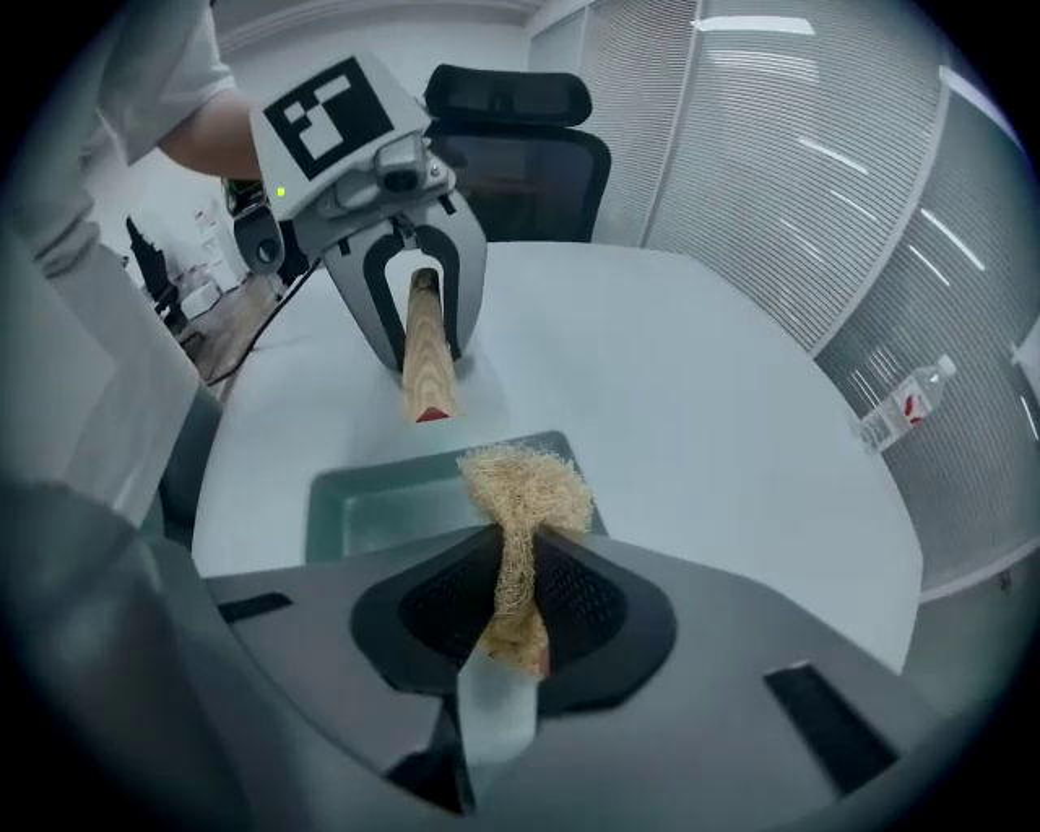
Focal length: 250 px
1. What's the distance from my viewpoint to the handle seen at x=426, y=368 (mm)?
156mm
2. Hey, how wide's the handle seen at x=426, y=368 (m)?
0.031m
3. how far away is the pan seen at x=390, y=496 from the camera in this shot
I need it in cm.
15.1cm
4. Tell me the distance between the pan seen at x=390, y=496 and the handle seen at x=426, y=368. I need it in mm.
90mm
